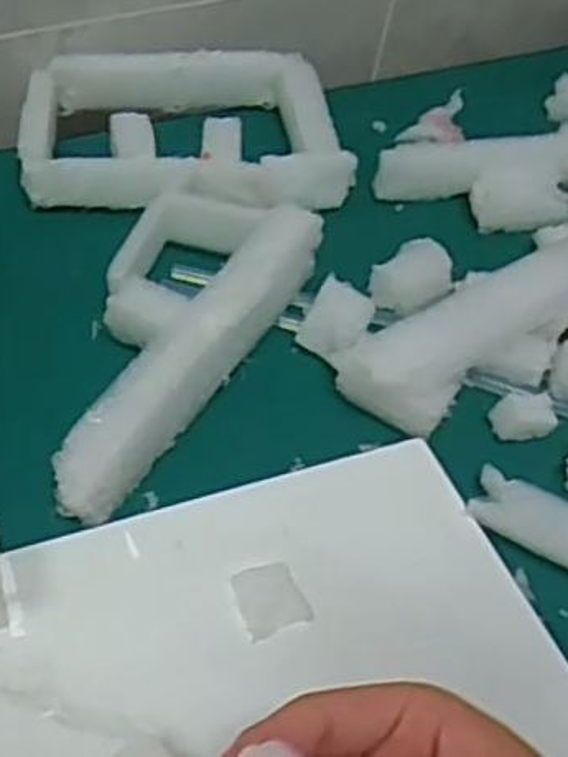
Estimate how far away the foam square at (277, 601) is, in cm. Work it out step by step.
Opposite edges: (244, 569), (271, 636)
Actual span ≈ 3.0 cm
Span in pixels = √((271 - 244)² + (636 - 569)²) = 72 px
Focal length ≈ 970 px
Depth = focal length · actual span / span in pixels = 970 · 3.0 / 72 = 40.4 cm
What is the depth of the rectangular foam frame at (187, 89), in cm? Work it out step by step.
Opposite edges: (16, 150), (354, 154)
Actual span ≈ 19.9 cm
Span in pixels = √((354 - 16)² + (154 - 150)²) = 338 px
Depth = focal length · actual span / span in pixels = 970 · 19.9 / 338 = 57.1 cm
